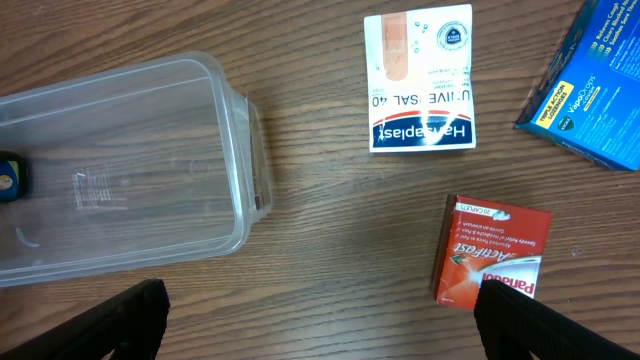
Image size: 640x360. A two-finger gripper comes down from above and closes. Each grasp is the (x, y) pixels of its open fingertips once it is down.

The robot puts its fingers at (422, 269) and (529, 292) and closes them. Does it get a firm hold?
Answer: Yes

